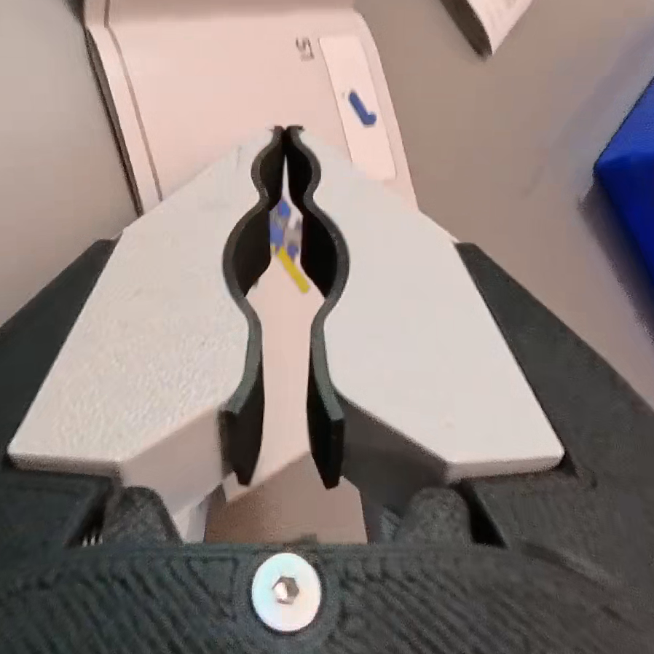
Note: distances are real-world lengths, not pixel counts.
Q1. distance from pixel column 237, row 332 to pixel column 381, row 280?
A1. My estimate is 23 millimeters.

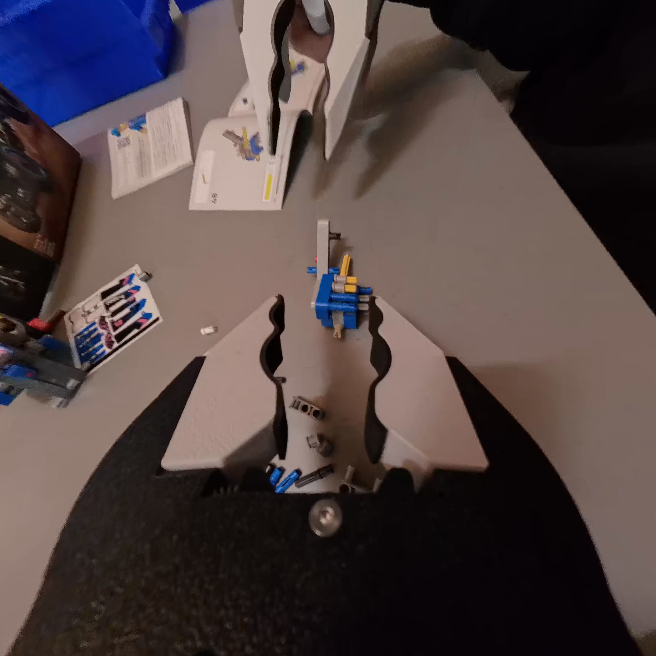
Q2. distance from pixel column 494, row 450 to pixel column 406, row 144?
A2. My estimate is 266 millimeters.

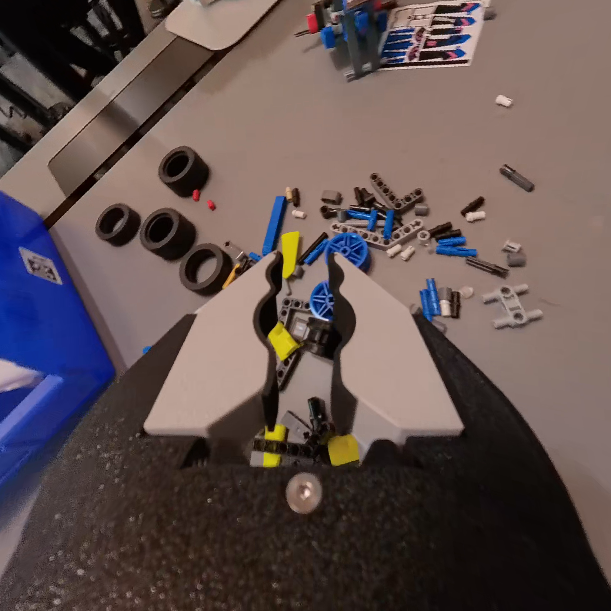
Q3. distance from pixel column 410, row 63 to pixel column 13, row 273?
A3. My estimate is 373 millimeters.

